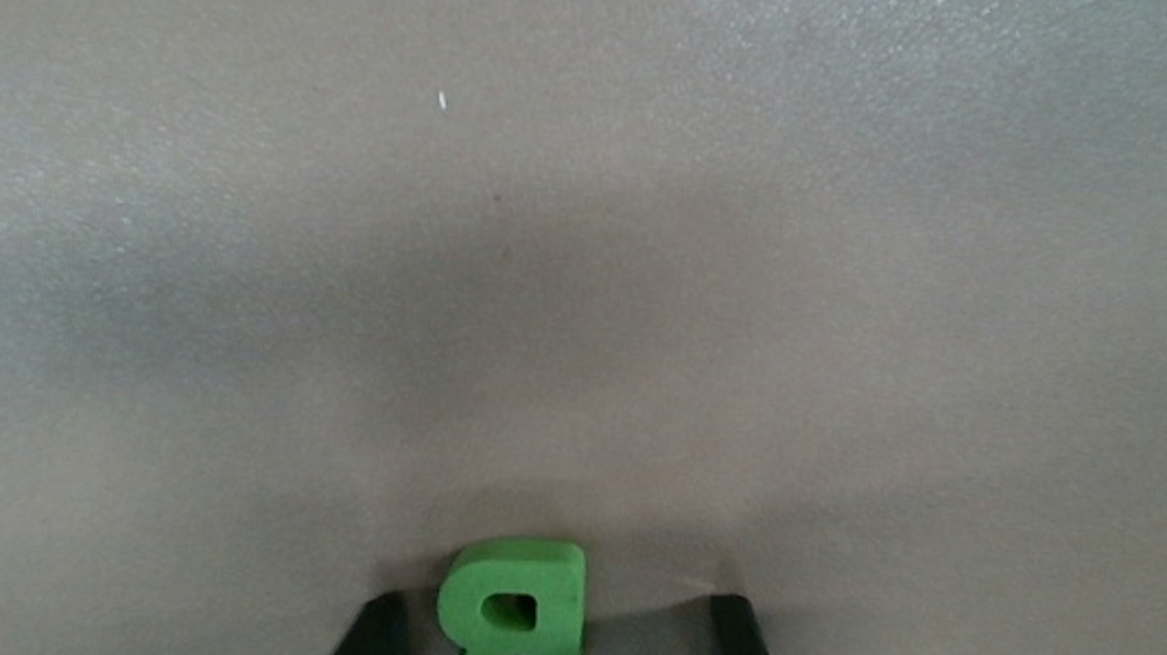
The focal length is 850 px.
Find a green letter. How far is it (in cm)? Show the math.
Position in the image: (510, 603)
Endpoints: (444, 629), (582, 629)
Apparent size = 582 − 444 = 138 px
Physical size ≈ 2.4 cm
Distance = focal length × physical size ÷ apparent size = 850 × 2.4 ÷ 138 = 14.8 cm
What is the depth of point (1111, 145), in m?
0.134
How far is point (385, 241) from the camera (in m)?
0.140
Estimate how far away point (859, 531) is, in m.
0.149
